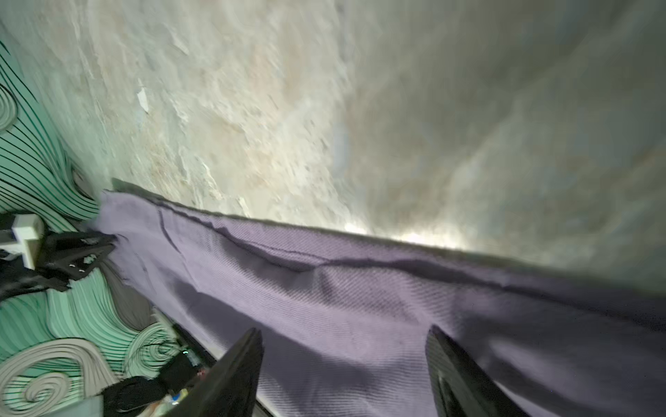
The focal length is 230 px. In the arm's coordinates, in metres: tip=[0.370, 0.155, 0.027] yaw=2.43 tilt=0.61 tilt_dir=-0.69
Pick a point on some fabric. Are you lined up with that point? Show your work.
Fabric: at (343, 300)
Where the gripper would land if lowered vertically: (359, 308)
Error right in the picture ≈ -0.009 m
Error up in the picture ≈ -0.001 m
Picture right, in the arm's axes = (cos(yaw), sin(yaw)) = (cos(2.43), sin(2.43)) = (-0.757, 0.653)
Picture up, in the arm's axes = (-sin(yaw), cos(yaw)) = (-0.653, -0.757)
Move = error right * picture right + error up * picture up = -0.009 * (-0.757, 0.653) + (-0.001) * (-0.653, -0.757) = (0.007, -0.005) m
New position = tip + move = (0.370, 0.155) + (0.007, -0.005) = (0.377, 0.150) m
Distance to move = sqrt(0.007^2 + (-0.005)^2) = 0.009 m
Lined up (within 0.02 m)? 0.009 < 0.02, so yes
